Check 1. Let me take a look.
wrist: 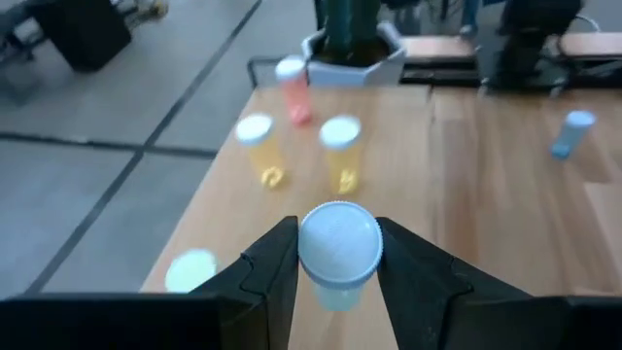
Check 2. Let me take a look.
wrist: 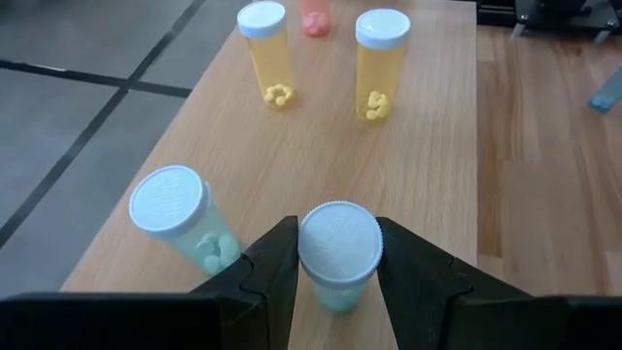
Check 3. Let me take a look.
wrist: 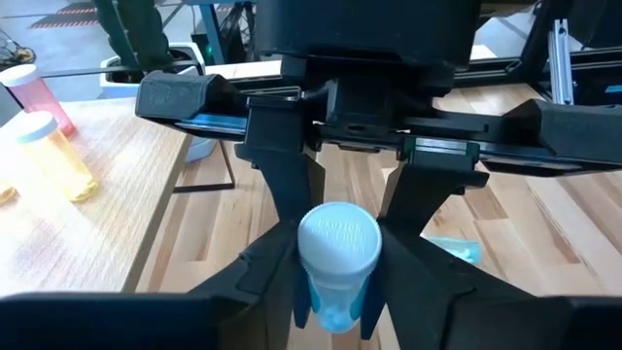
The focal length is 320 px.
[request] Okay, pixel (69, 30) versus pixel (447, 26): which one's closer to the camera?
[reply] pixel (447, 26)
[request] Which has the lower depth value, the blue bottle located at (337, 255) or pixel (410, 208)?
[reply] the blue bottle located at (337, 255)
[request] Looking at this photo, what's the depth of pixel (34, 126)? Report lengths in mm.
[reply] 192 mm
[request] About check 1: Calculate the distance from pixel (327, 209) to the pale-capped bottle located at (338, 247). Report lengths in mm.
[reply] 13 mm
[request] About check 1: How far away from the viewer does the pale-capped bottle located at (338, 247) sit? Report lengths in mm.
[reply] 94 mm
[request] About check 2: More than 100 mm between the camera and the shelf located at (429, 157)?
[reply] yes
